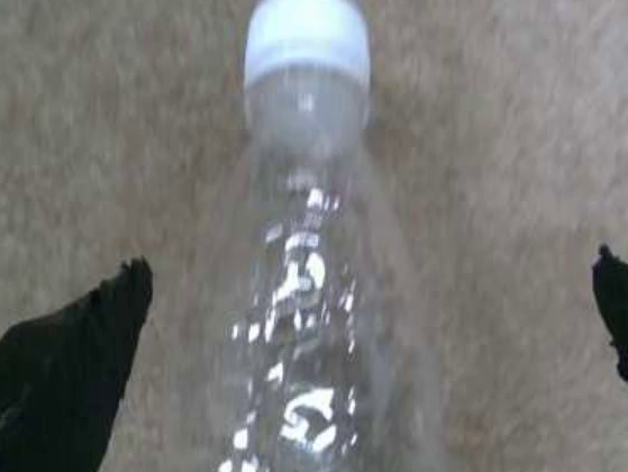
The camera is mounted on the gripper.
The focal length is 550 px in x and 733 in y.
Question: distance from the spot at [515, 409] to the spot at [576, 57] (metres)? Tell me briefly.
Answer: Close to 0.080 m.

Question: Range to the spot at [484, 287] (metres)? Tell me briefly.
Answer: 0.144 m.

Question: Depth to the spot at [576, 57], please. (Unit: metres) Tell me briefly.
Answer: About 0.159 m.

